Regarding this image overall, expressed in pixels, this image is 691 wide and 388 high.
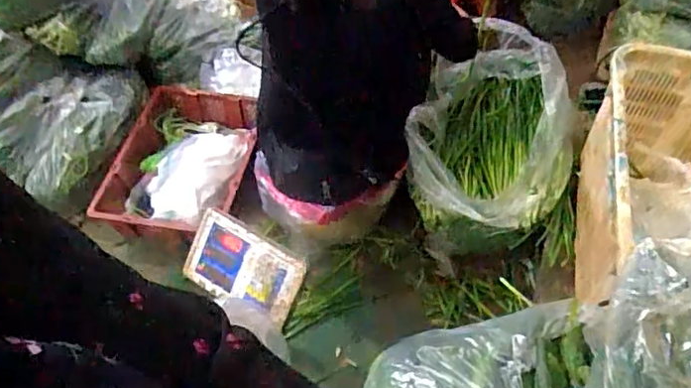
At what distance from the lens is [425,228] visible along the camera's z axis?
1438mm

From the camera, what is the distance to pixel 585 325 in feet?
2.702

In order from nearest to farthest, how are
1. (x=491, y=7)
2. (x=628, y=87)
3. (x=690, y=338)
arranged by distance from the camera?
(x=690, y=338)
(x=628, y=87)
(x=491, y=7)

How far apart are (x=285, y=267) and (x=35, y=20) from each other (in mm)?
1065

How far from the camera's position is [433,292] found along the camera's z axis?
1.459 m

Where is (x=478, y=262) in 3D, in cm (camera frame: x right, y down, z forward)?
(33.7, 17.4, 142.5)

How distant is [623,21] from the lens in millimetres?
1670

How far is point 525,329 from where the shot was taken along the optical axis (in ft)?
2.669

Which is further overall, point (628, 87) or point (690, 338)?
point (628, 87)

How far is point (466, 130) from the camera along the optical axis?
4.815 ft

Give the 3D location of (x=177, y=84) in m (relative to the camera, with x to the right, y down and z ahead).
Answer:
(-0.483, -0.315, 1.642)

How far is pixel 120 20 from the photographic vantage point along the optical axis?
1.598m

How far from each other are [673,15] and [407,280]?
1.045m

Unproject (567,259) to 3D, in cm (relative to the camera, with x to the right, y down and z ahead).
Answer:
(53.1, 15.6, 133.8)

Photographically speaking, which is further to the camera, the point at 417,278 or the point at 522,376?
the point at 417,278

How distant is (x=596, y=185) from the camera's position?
4.186 ft

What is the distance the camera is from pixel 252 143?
1.509 m

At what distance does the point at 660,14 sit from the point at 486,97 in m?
0.542

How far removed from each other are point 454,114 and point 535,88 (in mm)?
260

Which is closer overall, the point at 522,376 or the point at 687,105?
the point at 522,376

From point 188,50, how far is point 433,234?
2.968 feet

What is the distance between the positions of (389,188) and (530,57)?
1.877ft

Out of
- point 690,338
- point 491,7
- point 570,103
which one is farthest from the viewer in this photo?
point 491,7
